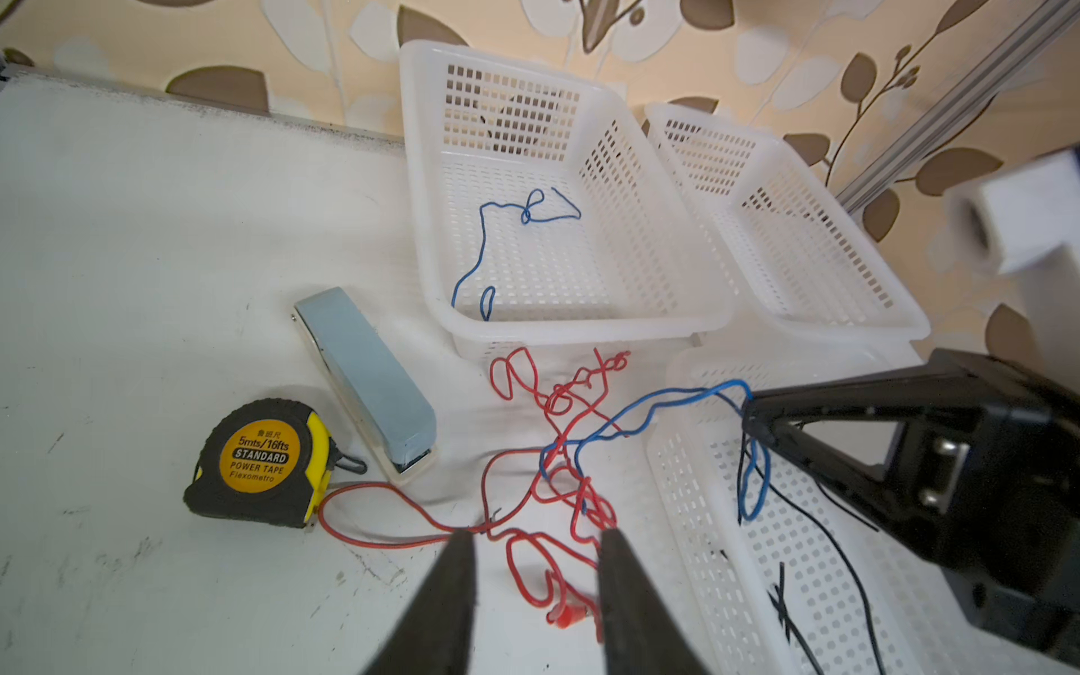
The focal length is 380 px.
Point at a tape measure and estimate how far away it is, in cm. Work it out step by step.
Location: (268, 458)
Endpoints: (207, 438), (324, 493)
Size in the image = sqrt((324 - 207)^2 + (493 - 438)^2) = 129 px
Physical size ≈ 7.4 cm
Depth = focal length * physical size / size in the image = 380 * 7.4 / 129 = 21.8 cm
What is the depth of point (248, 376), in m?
0.281
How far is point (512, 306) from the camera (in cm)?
38.2
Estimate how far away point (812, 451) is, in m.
0.171
